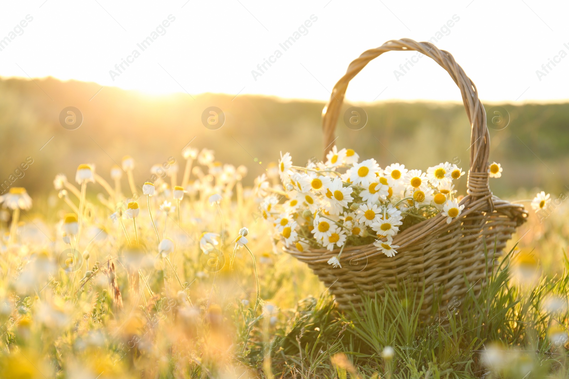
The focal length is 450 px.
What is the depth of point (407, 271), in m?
0.62
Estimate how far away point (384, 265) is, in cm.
60.8
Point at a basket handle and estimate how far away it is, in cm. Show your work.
Location: (467, 99)
Opposite edges: (349, 65), (489, 142)
Size in the image = √((489 - 349)² + (142 - 65)²) = 160 px
Real size ≈ 21.3 cm
Distance from the camera = focal length · real size / size in the image = 450 · 21.3 / 160 = 59.9 cm
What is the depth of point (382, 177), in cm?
62.6
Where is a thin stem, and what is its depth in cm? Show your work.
Location: (151, 218)
Opposite edges: (146, 195), (159, 243)
Size in the image = √((159 - 146)² + (243 - 195)²) = 50 px
Real size ≈ 6.7 cm
Distance from the camera = focal length · real size / size in the image = 450 · 6.7 / 50 = 60.3 cm
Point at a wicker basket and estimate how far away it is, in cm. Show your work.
Location: (431, 236)
Opposite edges: (421, 311), (449, 54)
Size in the image = √((449 - 421)² + (311 - 54)²) = 259 px
Real size ≈ 35.5 cm
Distance from the camera = focal length · real size / size in the image = 450 · 35.5 / 259 = 61.7 cm
